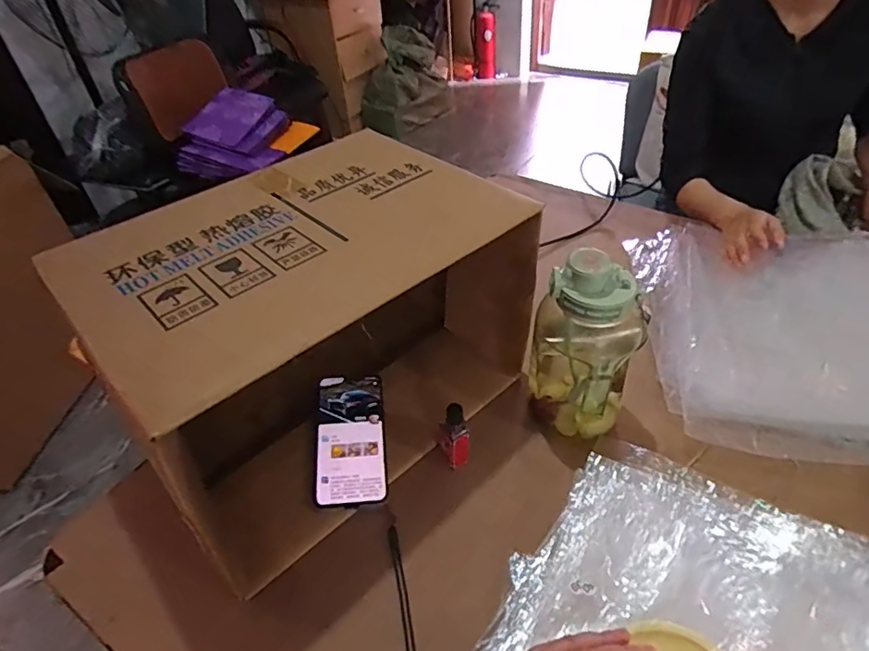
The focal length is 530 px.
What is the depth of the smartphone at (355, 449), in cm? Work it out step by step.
Opposite edges: (345, 377), (347, 506)
Real span across the view ≈ 14.3 cm
Span in pixels = sqrt((347 - 345)^2 + (506 - 377)^2) = 129 px
Depth = focal length * real span / span in pixels = 530 * 14.3 / 129 = 58.8 cm
